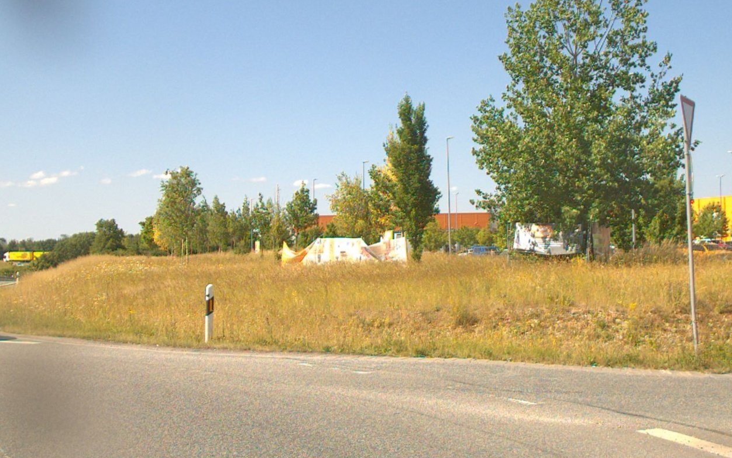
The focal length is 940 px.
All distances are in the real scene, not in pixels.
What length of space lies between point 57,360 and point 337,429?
715cm

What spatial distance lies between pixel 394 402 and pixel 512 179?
20404 millimetres

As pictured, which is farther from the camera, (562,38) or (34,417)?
(562,38)

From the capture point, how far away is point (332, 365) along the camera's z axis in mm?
12414

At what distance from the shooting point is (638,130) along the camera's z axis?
29.8 metres

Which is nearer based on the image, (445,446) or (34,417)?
(445,446)

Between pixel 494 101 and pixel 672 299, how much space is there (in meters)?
14.4

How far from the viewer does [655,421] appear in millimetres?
8096

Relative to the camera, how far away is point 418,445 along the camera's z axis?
23.5 feet

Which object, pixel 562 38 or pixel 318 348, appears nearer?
pixel 318 348

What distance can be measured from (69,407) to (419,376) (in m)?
3.95

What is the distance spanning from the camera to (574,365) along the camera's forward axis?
40.3 ft

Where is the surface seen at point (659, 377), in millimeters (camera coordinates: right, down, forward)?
(3527, 1699, 11260)

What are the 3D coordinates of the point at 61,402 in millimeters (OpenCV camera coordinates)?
(-3077, 1665, 9594)

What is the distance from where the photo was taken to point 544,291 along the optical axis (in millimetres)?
18152

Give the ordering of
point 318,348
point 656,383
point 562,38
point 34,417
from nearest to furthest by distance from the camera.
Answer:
point 34,417 < point 656,383 < point 318,348 < point 562,38

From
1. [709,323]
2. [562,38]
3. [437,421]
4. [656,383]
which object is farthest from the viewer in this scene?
[562,38]

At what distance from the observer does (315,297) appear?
19634mm

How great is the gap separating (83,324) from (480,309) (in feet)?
26.0

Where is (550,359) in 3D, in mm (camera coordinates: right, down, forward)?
(2609, 1748, 13266)

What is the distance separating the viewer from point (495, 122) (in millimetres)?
30854

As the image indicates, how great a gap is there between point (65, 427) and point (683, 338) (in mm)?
11242

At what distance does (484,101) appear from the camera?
3100 centimetres
